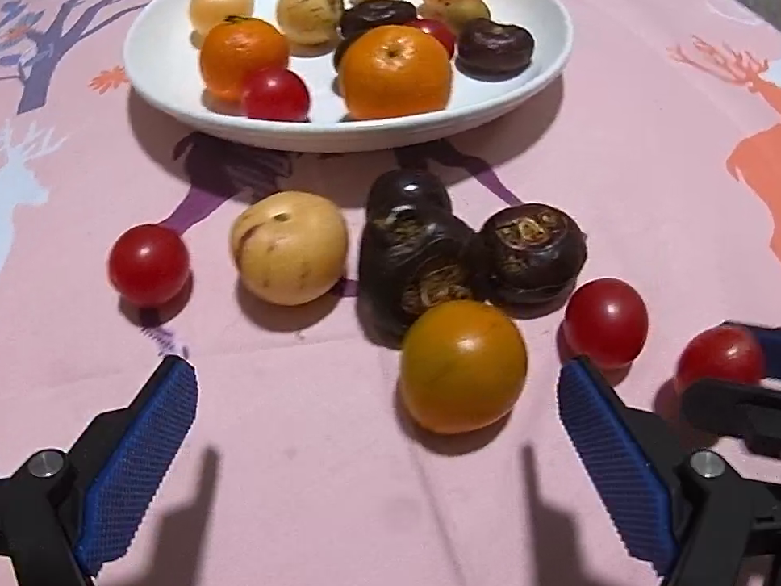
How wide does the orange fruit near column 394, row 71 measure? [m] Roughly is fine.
0.05
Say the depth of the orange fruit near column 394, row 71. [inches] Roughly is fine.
7
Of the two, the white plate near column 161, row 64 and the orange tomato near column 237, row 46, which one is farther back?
white plate
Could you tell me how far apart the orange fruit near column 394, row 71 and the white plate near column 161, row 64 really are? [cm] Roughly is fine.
15
